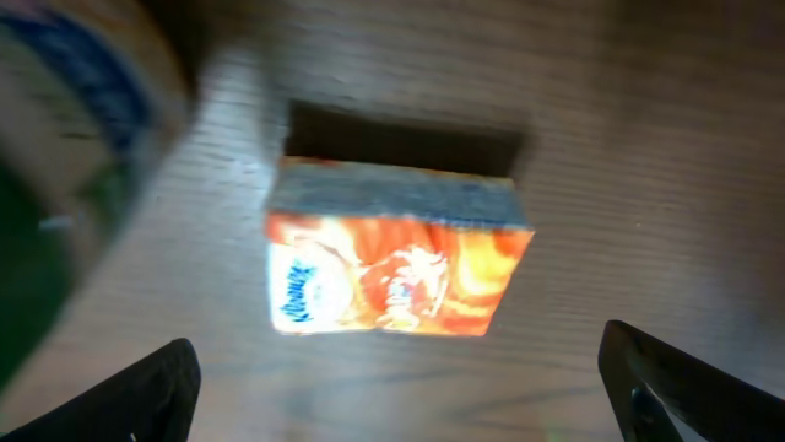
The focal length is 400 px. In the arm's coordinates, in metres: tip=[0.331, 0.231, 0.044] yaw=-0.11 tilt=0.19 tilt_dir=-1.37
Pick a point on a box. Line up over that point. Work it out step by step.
Box: at (399, 264)
Going straight down, the gripper lands at: (383, 292)
Gap right in the picture ≈ 0.004 m
Gap up in the picture ≈ 0.009 m
Picture right, in the arm's axes = (cos(yaw), sin(yaw)) = (cos(-0.11), sin(-0.11)) = (0.994, -0.110)
Picture up, in the arm's axes = (-sin(yaw), cos(yaw)) = (0.110, 0.994)
Move = gap right × picture right + gap up × picture up = 0.004 × (0.994, -0.110) + 0.009 × (0.110, 0.994) = (0.005, 0.009) m
New position = tip + move = (0.331, 0.231) + (0.005, 0.009) = (0.336, 0.240) m
Distance to move = √(0.005² + 0.009²) = 0.010 m
Lined up before the move (within 0.02 m)? 0.010 < 0.02, so yes
